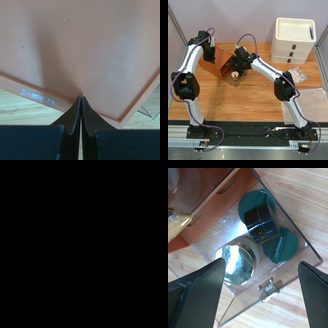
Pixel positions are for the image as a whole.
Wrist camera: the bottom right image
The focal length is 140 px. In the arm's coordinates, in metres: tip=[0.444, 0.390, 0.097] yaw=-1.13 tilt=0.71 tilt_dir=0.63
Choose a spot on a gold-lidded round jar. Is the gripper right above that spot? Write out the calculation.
Gold-lidded round jar: at (237, 264)
Where the gripper would land: (269, 251)
Error right in the image ≈ -0.032 m
Error up in the image ≈ -0.007 m
Image right, in the arm's axes = (cos(yaw), sin(yaw)) = (cos(-1.13), sin(-1.13)) = (0.427, -0.904)
Image up, in the arm's axes = (-sin(yaw), cos(yaw)) = (0.904, 0.427)
Move = error right × image right + error up × image up = -0.032 × (0.427, -0.904) + (-0.007) × (0.904, 0.427) = (-0.020, 0.026) m
Target = tip + move = (0.444, 0.390) + (-0.020, 0.026) = (0.424, 0.416) m
Distance to move = √((-0.020)² + 0.026²) = 0.033 m
Lined up (within 0.02 m)? 0.033 ≥ 0.02, so no
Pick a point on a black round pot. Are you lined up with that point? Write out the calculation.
Black round pot: at (262, 223)
Where the gripper would land: (269, 251)
Error right in the image ≈ -0.001 m
Error up in the image ≈ 0.042 m
Image right, in the arm's axes = (cos(yaw), sin(yaw)) = (cos(-1.13), sin(-1.13)) = (0.427, -0.904)
Image up, in the arm's axes = (-sin(yaw), cos(yaw)) = (0.904, 0.427)
Move = error right × image right + error up × image up = -0.001 × (0.427, -0.904) + 0.042 × (0.904, 0.427) = (0.038, 0.019) m
Target = tip + move = (0.444, 0.390) + (0.038, 0.019) = (0.482, 0.409) m
Distance to move = √(0.038² + 0.019²) = 0.042 m
Lined up (within 0.02 m)? 0.042 ≥ 0.02, so no
